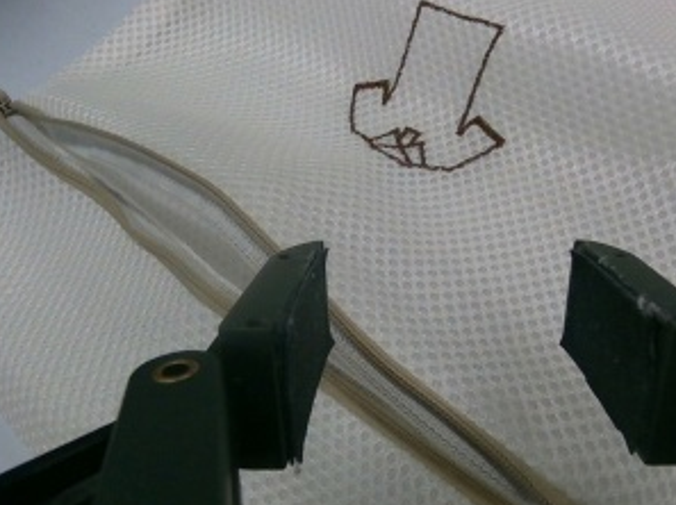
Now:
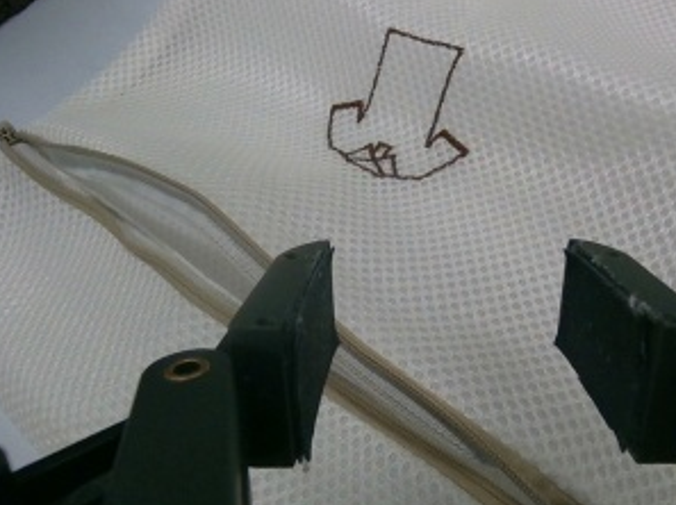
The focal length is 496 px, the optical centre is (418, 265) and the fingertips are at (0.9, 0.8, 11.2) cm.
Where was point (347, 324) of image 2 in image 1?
[360, 322]
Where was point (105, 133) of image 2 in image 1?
[108, 107]
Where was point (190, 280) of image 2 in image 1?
[197, 275]
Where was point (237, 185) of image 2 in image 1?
[252, 172]
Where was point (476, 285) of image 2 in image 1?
[506, 291]
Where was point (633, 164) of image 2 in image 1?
out of view
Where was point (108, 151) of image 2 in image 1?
[110, 129]
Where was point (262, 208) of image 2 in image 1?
[279, 198]
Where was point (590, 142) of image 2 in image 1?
[642, 137]
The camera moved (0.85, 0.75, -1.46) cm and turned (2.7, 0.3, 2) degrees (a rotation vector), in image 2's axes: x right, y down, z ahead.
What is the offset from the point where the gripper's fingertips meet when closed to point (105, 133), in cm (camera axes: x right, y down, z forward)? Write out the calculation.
Same point in image 1: (108, 107)
Lens distortion: small
With the camera's turn undone = (108, 107) rotated by (-2.7, -0.3, -2) degrees = (104, 143)
Shift in y = 143 − 133 = 10 px
Pixels from centre = 143 − 265 = -122 px
Depth = (focal length × move down − pixels from centre × move ahead) / shift = (496 × 0.75 − (-122) × (-1.46)) / 10 = (372 − 178.12) / 10 = 193.88 / 10 = 19.4 cm
Right of the camera ≈ -12.4 cm
Down from the camera ≈ -5.2 cm
Offset = (right, down, depth) − fingertips = (-12.4, -5.2, 19.4) − (0.9, 0.8, 11.2) = (-13.3, -6.0, 8.2) cm
If I closed now, would that point be between the fingertips? no
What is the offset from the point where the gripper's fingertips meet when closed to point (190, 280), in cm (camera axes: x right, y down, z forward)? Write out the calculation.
Same point in image 1: (197, 275)
Lens distortion: small
With the camera's turn undone = (197, 275) rotated by (-2.7, -0.3, -2) degrees = (194, 306)
Shift in y = 306 − 280 = 26 px
Pixels from centre = 306 − 265 = 41 px
Depth = (focal length × move down − pixels from centre × move ahead) / shift = (496 × 0.75 − 41 × (-1.46)) / 26 = (372 − (-59.86)) / 26 = 431.86 / 26 = 16.6 cm
Right of the camera = (x − centre x) × depth / focal length = (190 − 418) × 16.6 / 496 = -7.6 cm
Down from the camera = (y − centre y) × depth / focal length = (280 − 265) × 16.6 / 496 = 0.5 cm
Offset = (right, down, depth) − fingertips = (-7.6, 0.5, 16.6) − (0.9, 0.8, 11.2) = (-8.5, -0.3, 5.4) cm
If I closed now, would that point be between the fingertips? no
